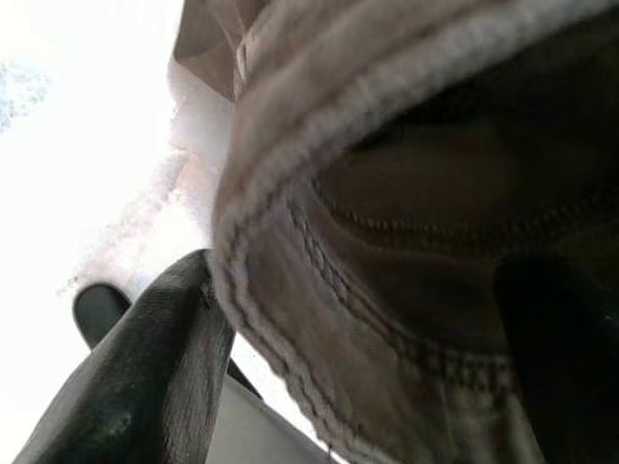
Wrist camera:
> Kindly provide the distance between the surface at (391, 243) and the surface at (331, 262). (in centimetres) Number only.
3.2
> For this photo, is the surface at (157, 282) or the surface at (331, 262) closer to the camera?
surface at (157, 282)
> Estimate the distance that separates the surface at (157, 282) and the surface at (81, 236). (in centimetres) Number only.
57.1
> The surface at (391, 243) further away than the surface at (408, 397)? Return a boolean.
true
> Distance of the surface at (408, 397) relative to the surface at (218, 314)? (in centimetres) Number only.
4.2
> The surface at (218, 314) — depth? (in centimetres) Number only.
7.8
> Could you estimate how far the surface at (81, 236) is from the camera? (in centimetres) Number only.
59.1
